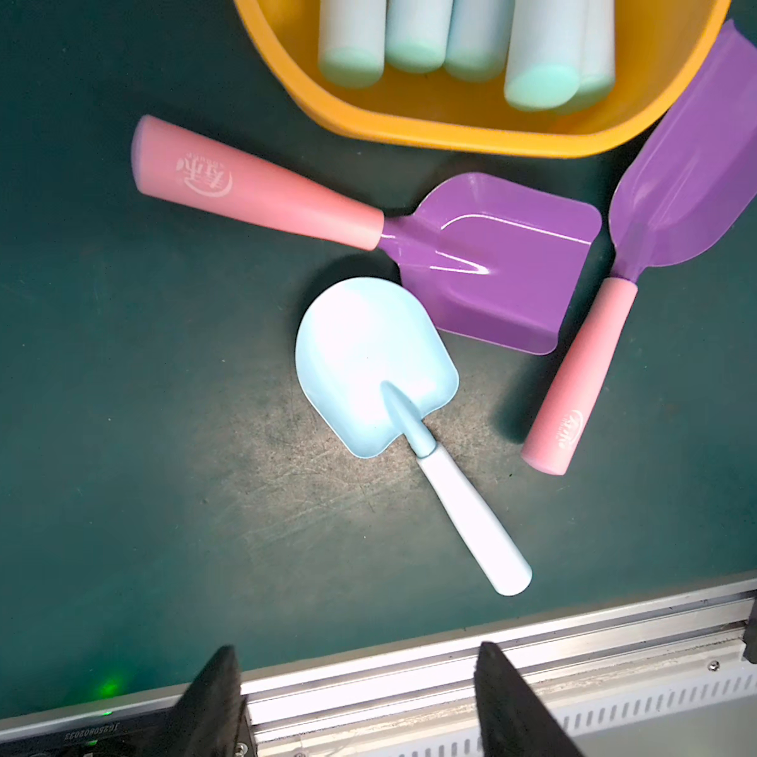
Operator: Which side of the fingers is the purple shovel at pixel <487, 262> on, and how far over, in inches?
Robot: 2.5 inches to the right
Operator: Need the vertical delta between the gripper's pointing axis and the purple shovel at pixel <487, 262> in gripper coordinates. [inches]
Robot: 1.9 inches up
Operator: how much further does the gripper need to advance to be level with the purple shovel at pixel <487, 262>
[inches]
Robot: ~6.1 inches
